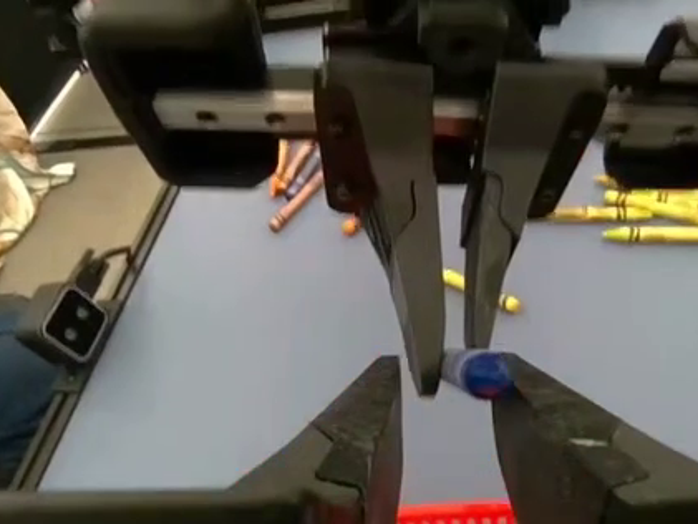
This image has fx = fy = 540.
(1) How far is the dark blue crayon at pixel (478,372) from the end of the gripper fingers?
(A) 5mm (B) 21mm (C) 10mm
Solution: B
